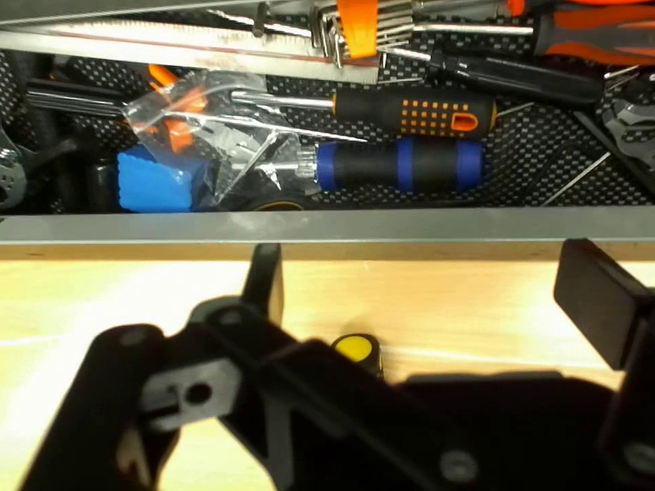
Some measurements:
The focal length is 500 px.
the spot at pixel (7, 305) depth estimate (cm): 38.0
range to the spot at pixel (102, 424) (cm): 8.2
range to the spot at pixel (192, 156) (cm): 41.0
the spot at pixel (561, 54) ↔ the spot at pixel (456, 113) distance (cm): 7.9
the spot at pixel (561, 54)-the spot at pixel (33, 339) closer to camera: spot at pixel (561, 54)
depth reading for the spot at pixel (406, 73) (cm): 37.1
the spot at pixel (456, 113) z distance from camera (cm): 36.9
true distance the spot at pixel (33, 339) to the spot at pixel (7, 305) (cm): 3.2
